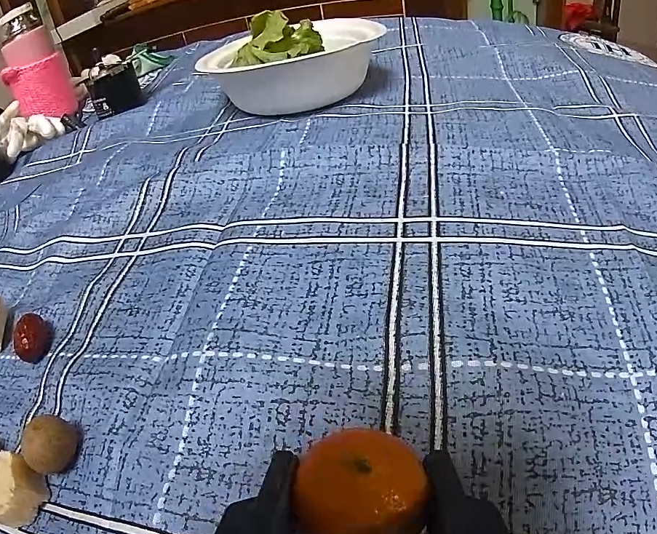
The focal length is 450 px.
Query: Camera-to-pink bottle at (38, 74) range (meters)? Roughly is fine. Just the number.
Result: 0.44
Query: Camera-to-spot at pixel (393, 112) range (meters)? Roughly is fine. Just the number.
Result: 0.31
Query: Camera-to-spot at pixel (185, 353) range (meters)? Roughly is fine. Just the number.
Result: 0.17
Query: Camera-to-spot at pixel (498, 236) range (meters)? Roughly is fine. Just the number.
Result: 0.19
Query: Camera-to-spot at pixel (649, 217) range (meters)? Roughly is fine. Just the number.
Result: 0.19
